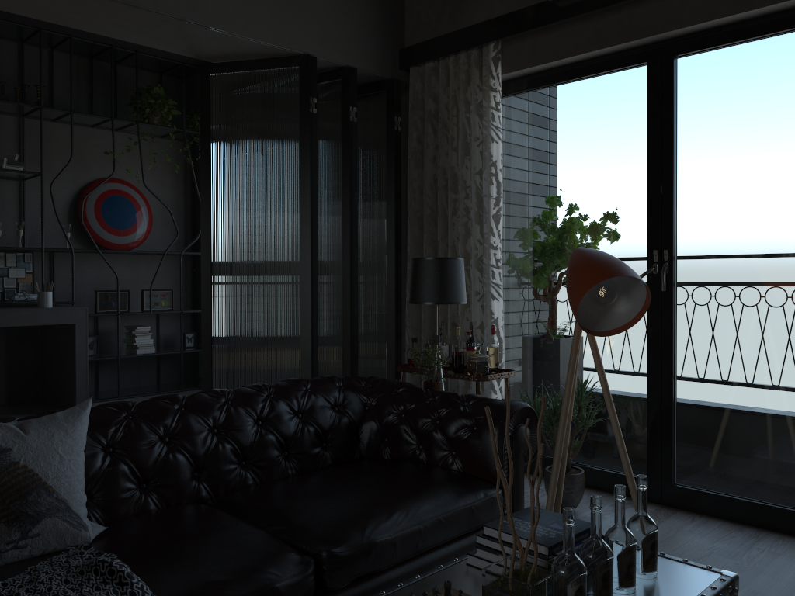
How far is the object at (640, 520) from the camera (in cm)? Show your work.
Endpoints: (637, 476), (656, 577)
Real size ≈ 29.9 cm
Size in the image = sqrt((656 - 637)^2 + (577 - 476)^2) = 103 px
Focal length ≈ 690 px
Distance from the camera = focal length * real size / size in the image = 690 * 29.9 / 103 = 200.3 cm
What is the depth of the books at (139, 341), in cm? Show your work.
Endpoints: (125, 342), (153, 341)
Real size ≈ 27.4 cm
Size in the image = sqrt((153 - 125)^2 + (342 - 341)^2) = 28 px
Distance from the camera = focal length * real size / size in the image = 690 * 27.4 / 28 = 675.2 cm
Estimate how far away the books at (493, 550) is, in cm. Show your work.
Endpoints: (476, 539), (579, 546)
Real size ≈ 31.0 cm
Size in the image = sqrt((579 - 476)^2 + (546 - 539)^2) = 103 px
Distance from the camera = focal length * real size / size in the image = 690 * 31.0 / 103 = 207.7 cm
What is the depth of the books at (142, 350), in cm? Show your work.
Endpoints: (125, 351), (155, 349)
Real size ≈ 29.1 cm
Size in the image = sqrt((155 - 125)^2 + (351 - 349)^2) = 30 px
Distance from the camera = focal length * real size / size in the image = 690 * 29.1 / 30 = 669.3 cm
